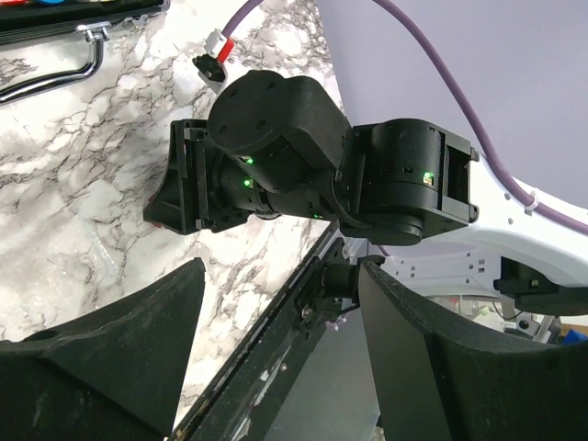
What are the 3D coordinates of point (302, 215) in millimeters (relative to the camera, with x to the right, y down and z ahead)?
(5, -7, 286)

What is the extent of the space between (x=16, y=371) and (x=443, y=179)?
0.241 meters

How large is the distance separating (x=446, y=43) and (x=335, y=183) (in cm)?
56.7

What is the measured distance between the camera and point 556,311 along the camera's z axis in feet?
1.198

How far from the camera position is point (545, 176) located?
68.9cm

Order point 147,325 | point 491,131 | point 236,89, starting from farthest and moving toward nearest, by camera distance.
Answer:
point 491,131
point 236,89
point 147,325

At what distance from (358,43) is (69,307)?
0.671m

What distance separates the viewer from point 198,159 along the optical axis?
30.3 cm

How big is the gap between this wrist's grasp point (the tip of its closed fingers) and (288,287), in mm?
453

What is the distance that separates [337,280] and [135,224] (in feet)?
1.238

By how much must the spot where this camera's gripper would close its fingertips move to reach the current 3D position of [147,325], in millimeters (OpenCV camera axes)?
(-32, 7, -58)

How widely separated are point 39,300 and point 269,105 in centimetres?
25.3

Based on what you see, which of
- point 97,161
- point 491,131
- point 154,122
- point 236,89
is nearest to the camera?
point 236,89

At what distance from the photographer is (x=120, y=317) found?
0.286 ft

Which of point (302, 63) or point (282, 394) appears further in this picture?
point (302, 63)

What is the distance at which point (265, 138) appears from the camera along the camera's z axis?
20.1 centimetres

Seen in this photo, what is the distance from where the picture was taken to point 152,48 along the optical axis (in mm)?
387

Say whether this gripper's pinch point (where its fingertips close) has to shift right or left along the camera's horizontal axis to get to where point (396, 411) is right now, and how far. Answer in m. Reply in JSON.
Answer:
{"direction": "right", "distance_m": 0.033}

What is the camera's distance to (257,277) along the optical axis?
528 mm

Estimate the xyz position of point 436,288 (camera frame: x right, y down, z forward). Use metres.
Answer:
(0.186, 0.085, 0.475)

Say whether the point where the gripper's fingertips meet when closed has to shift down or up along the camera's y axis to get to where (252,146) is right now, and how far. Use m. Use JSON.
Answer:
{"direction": "up", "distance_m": 0.063}

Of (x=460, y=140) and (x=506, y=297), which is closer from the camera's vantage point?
(x=460, y=140)

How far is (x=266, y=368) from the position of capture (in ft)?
1.786

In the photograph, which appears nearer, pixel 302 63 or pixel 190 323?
pixel 190 323

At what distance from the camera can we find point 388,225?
23.9cm

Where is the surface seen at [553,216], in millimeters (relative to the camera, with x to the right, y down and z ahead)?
(200, -7, 276)

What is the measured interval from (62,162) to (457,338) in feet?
1.132
